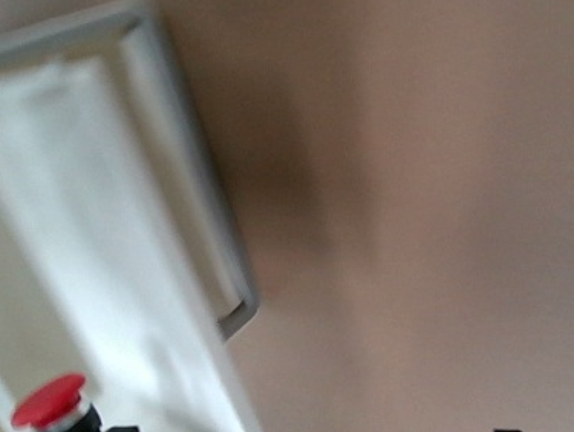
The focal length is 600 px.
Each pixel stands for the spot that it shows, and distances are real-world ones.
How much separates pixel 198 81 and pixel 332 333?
0.757ft

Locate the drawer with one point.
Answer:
(89, 232)

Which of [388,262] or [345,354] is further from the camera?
[345,354]

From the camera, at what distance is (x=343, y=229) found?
0.43 metres

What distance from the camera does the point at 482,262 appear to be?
0.36m

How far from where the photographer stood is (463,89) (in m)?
0.31

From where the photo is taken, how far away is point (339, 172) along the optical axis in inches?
16.02

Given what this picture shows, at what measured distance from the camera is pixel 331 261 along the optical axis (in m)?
0.46

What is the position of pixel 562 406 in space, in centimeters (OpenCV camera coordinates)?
(18.1, 12.6, 36.8)

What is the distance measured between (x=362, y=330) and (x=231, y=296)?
0.434 feet

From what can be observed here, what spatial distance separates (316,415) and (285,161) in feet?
0.95

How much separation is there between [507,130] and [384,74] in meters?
0.08

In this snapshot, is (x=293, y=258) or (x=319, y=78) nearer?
(x=319, y=78)

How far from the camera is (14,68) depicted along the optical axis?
15.65 inches

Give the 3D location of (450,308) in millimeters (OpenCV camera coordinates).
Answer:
(112, 63, 395)

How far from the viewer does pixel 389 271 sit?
1.380 ft

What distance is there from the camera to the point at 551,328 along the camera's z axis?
1.134 feet

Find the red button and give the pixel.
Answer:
(51,403)

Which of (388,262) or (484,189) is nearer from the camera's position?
(484,189)
